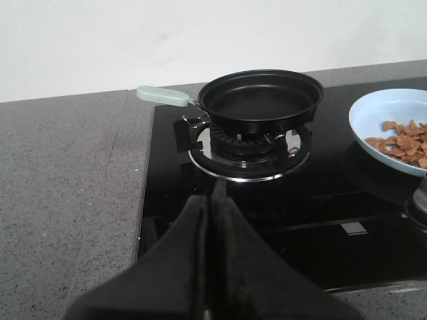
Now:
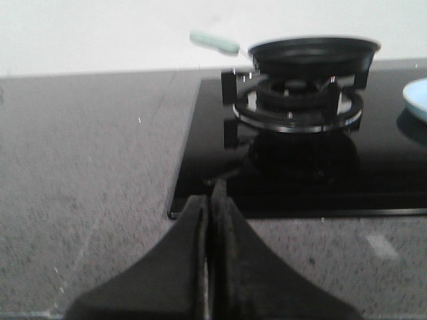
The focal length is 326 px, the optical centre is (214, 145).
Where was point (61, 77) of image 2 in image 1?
[3, 109]
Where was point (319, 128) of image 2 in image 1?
[271, 177]
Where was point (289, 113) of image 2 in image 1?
[243, 162]
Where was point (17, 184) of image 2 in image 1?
out of view
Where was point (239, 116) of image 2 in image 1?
[195, 163]
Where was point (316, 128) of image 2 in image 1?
[268, 177]
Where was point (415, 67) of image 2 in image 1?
[361, 77]
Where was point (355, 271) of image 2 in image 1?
out of view
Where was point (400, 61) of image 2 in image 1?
[347, 69]
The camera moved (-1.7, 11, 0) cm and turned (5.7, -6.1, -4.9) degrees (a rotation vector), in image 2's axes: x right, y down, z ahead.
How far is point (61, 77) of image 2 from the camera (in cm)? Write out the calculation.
Match in image 1: (3, 109)
Lens distortion: small
With the camera's turn undone = (3, 109) rotated by (-5.7, 6.1, 4.9) degrees = (53, 127)
Shift in y = 127 − 77 = 50 px
Pixels from centre = 127 − 145 = -18 px
Depth = (focal length × move down − pixels from centre × move ahead) / shift = (326 × 11 − (-18) × 0) / 50 = (3586 − 0) / 50 = 3586 / 50 = 71.7 cm
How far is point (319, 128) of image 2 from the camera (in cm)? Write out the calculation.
Match in image 1: (271, 177)
Lens distortion: small
With the camera's turn undone = (271, 177) rotated by (-5.7, 6.1, 4.9) degrees = (304, 218)
Shift in y = 218 − 128 = 90 px
Pixels from centre = 218 − 145 = 73 px
Depth = (focal length × move down − pixels from centre × move ahead) / shift = (326 × 11 − 73 × 0) / 90 = (3586 − 0) / 90 = 3586 / 90 = 39.8 cm
